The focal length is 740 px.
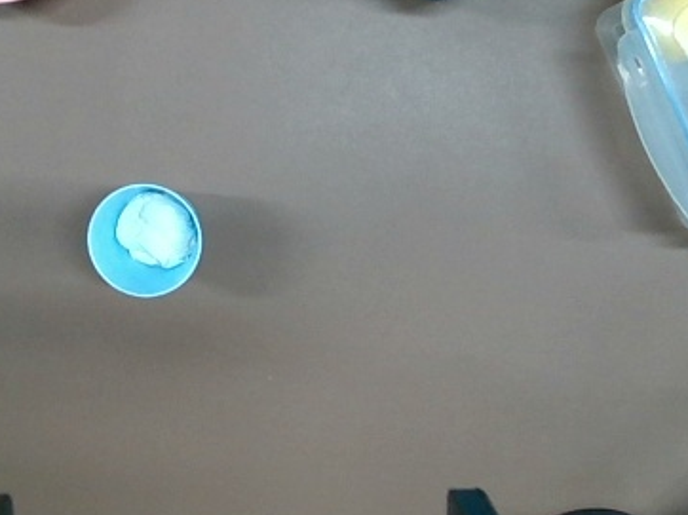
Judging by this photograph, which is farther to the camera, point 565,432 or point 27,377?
point 565,432

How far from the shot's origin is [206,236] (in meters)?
0.565

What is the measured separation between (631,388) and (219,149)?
381mm

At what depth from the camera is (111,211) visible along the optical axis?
519mm

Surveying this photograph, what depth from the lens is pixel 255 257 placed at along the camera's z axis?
57.1cm

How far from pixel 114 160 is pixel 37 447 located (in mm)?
242

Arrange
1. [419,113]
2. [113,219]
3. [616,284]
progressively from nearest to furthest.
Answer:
[113,219] < [419,113] < [616,284]

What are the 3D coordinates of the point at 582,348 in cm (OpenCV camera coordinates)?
(18.9, 7.2, 60.5)

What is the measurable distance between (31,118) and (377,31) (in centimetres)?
27.0

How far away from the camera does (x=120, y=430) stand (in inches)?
23.04

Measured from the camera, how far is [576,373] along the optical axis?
609mm

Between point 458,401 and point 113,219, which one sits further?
point 458,401

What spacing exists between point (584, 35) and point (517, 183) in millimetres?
121

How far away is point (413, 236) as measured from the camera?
1.896 ft

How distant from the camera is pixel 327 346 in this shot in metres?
0.588

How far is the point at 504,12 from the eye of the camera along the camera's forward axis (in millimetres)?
554

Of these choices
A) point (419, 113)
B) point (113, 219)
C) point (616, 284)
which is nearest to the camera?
point (113, 219)

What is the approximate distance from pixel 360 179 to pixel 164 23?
188mm

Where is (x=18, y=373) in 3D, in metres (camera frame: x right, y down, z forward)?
(-0.261, 0.093, 0.570)

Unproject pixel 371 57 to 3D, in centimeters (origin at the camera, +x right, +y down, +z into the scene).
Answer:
(2.0, -15.0, 55.2)

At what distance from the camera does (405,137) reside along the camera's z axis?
22.21 inches

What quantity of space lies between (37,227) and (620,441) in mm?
498

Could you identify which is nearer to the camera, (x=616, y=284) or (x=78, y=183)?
(x=78, y=183)
